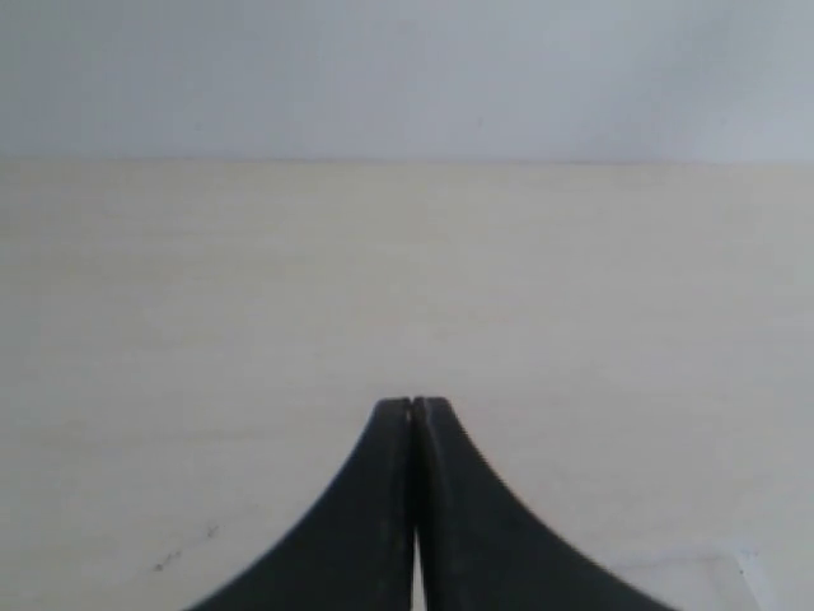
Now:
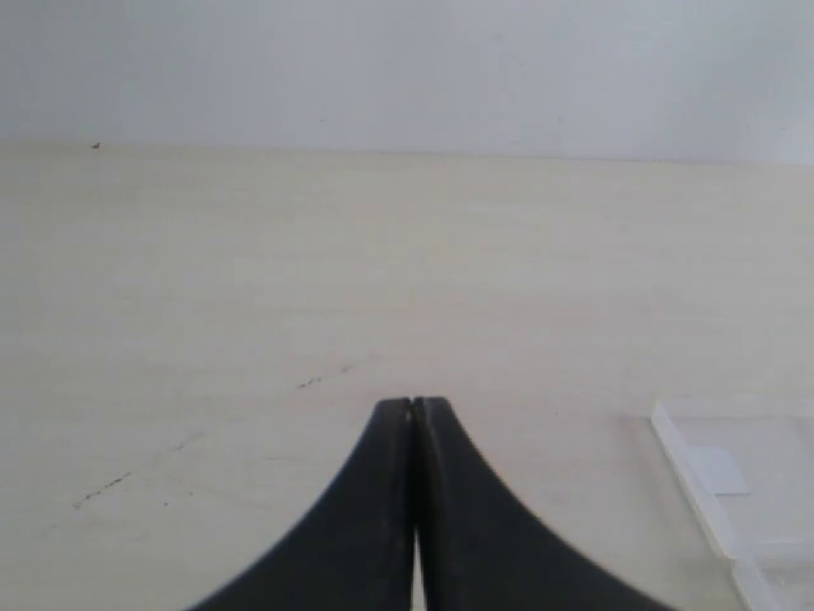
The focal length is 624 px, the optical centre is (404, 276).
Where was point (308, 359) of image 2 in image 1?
[172, 517]
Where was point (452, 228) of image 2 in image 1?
[354, 289]
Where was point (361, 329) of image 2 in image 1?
[240, 460]
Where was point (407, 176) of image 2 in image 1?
[307, 208]
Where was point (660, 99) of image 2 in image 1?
[587, 113]
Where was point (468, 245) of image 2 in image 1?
[372, 313]
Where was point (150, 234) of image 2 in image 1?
out of view
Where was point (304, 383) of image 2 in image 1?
[165, 557]
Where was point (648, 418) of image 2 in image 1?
hidden
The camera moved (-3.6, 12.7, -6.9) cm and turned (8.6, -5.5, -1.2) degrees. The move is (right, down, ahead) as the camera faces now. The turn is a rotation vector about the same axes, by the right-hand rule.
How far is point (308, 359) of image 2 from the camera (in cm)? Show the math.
Same point in image 1: (172, 517)
Lens distortion: small
Without the rotation = (172, 517) rotated by (-8.6, 5.5, 1.2) degrees = (218, 618)
Parallax in y = 618 - 359 = 259 px
Pixels from centre = 618 - 276 = 342 px
Depth = (focal length * move down - pixels from centre * move ahead) / parallax = (624 * 12.7 - 342 * (-6.9)) / 259 = (7924.8 - (-2359.8)) / 259 = 10284.6 / 259 = 39.7 cm
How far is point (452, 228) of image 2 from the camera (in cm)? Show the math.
Same point in image 1: (354, 289)
Lens distortion: small
Without the rotation = (354, 289) rotated by (-8.6, 5.5, 1.2) degrees = (413, 383)
Parallax in y = 383 - 228 = 155 px
Pixels from centre = 383 - 276 = 107 px
Depth = (focal length * move down - pixels from centre * move ahead) / parallax = (624 * 12.7 - 107 * (-6.9)) / 155 = (7924.8 - (-738.3)) / 155 = 8663.1 / 155 = 55.9 cm
